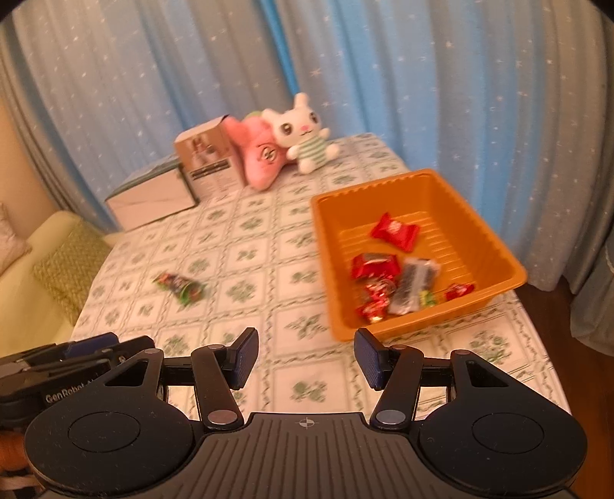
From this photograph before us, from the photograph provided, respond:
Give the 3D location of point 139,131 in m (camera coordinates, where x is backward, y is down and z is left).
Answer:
(-0.908, -0.530, 0.659)

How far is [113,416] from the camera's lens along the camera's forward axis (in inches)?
1.90

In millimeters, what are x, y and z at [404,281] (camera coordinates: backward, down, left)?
(-335, 20, -120)

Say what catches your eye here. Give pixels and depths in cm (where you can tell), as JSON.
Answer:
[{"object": "dark bar", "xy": [413, 283], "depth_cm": 32.7}, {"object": "red packet", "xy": [395, 231], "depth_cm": 39.7}, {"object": "green-and-brown snack bar", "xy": [179, 286], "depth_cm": 46.6}, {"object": "orange tray", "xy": [495, 245], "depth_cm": 27.6}, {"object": "green cushioned seat", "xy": [57, 265]}]

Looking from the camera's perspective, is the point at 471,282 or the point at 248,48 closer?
the point at 471,282

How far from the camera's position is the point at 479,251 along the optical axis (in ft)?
1.020

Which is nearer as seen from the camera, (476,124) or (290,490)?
(290,490)

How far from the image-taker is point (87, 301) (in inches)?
21.31

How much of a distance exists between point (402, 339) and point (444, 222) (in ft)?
0.652

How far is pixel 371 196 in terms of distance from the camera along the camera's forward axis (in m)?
0.443

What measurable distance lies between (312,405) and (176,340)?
23.6 cm

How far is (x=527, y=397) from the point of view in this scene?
53mm

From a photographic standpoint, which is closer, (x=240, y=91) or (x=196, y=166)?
(x=196, y=166)

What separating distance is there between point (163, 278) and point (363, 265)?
356mm

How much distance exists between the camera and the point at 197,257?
1.749ft

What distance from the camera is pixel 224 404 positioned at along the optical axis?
6.2cm

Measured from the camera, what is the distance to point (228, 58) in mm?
691

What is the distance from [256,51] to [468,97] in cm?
62.0
